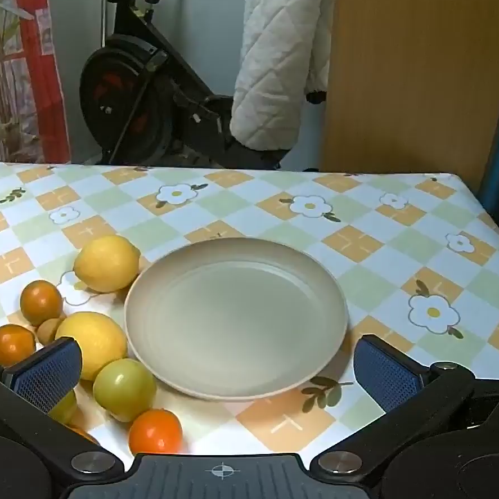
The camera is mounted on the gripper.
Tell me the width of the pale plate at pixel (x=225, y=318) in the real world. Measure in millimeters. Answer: approximately 193 millimeters
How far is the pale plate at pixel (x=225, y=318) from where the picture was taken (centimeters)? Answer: approximately 37.9 centimeters
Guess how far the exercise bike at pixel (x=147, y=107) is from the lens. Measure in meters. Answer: approximately 1.343 meters
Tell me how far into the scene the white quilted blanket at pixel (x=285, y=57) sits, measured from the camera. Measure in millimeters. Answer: approximately 809 millimeters
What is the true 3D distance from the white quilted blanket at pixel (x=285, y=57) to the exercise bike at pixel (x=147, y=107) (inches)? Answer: approximately 25.9 inches
